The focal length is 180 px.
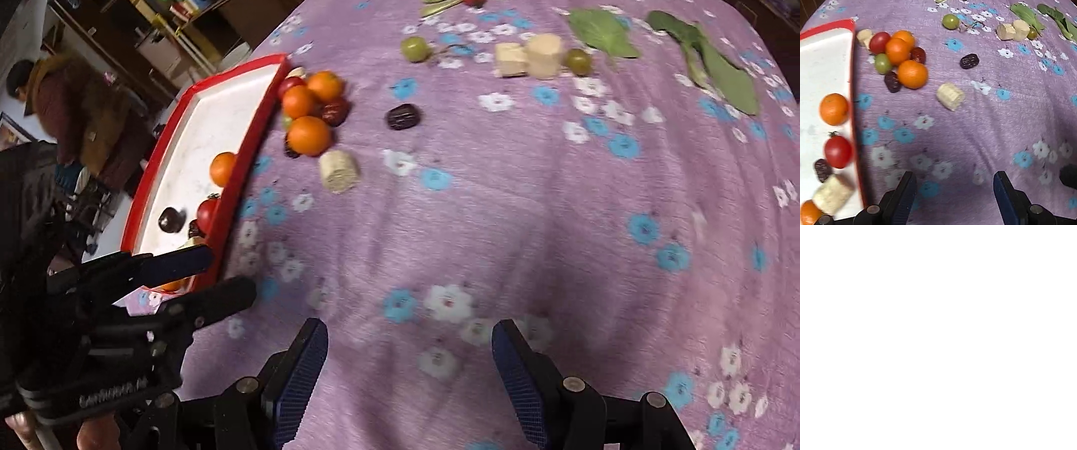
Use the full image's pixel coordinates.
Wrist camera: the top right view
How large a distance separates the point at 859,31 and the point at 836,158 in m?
0.23

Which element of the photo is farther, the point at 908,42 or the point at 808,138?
the point at 908,42

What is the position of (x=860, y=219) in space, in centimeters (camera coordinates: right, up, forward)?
(-3.8, -4.8, 6.5)

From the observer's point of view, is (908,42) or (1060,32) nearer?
(908,42)

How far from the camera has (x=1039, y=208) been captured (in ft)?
0.21

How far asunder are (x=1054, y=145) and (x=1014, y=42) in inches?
7.55

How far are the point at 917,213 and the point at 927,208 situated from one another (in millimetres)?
12

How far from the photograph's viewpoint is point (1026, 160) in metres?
0.18

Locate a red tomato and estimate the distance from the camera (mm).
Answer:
(838,151), 150 mm

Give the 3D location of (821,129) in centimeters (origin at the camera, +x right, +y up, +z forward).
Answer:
(-14.2, -1.7, 18.0)

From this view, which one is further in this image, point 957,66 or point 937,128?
point 957,66

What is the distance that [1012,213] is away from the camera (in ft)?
0.22

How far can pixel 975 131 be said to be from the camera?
0.20 m

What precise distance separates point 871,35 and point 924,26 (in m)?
0.09

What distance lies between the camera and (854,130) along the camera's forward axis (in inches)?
7.41

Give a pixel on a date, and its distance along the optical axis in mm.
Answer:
[968, 61], 229 mm

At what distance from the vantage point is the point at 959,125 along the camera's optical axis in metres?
0.20

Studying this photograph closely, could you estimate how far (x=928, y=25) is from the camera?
279 millimetres

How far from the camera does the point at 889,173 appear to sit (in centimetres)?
17.1
